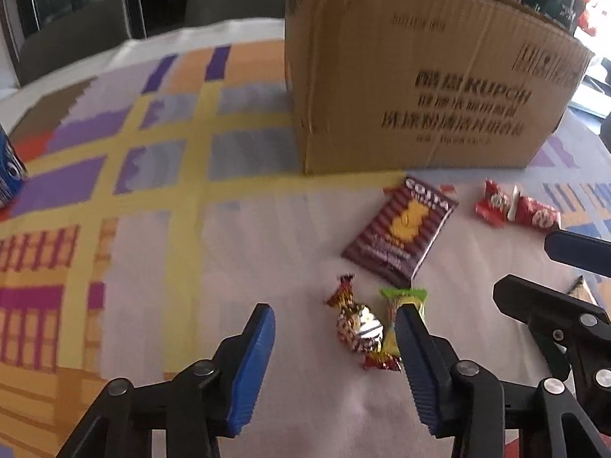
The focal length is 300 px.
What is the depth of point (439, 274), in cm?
18.7
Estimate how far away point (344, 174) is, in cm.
22.9
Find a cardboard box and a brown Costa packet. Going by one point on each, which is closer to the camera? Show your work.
Cardboard box: pixel (411, 69), depth ~ 15.7 cm
Brown Costa packet: pixel (391, 246), depth ~ 18.5 cm
Comparison: 15.7 < 18.5
Closer: cardboard box
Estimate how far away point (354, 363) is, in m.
0.151
